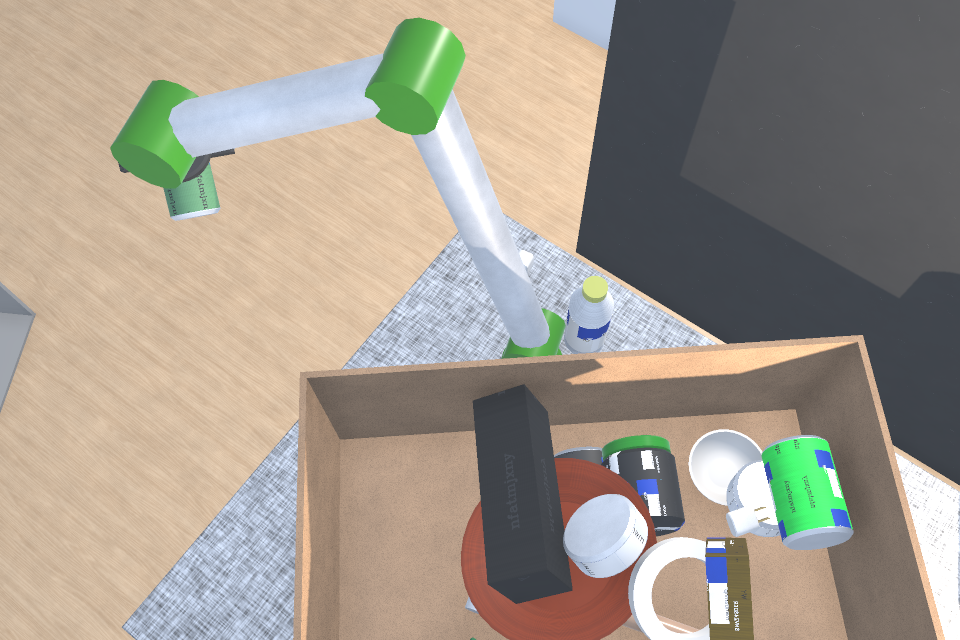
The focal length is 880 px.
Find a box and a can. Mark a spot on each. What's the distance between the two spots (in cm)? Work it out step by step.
Box: at (519, 497), depth ≈ 90.6 cm
Can: at (806, 493), depth ≈ 94.5 cm
Gap across the image ≈ 30.9 cm
Depth gap = 94.5 - 90.6 = 3.9 cm
Distance = √(gap across the image² + depth gap²) = √(30.9² + 3.9²) = 31.1 cm
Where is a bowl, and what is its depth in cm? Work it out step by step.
Location: (720, 461)
Edge pixels: (699, 490), (741, 433)
Apparent span = √((741 - 699)² + (490 - 433)²) = 71 px
Physical span ≈ 8.9 cm
Distance from the camera = focal length × physical span / apparent span = 880 × 8.9 / 71 = 110.3 cm
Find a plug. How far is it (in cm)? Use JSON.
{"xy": [744, 520], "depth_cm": 98.5}
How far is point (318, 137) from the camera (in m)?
2.15
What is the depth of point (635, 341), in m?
1.18
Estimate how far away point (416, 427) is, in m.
1.10
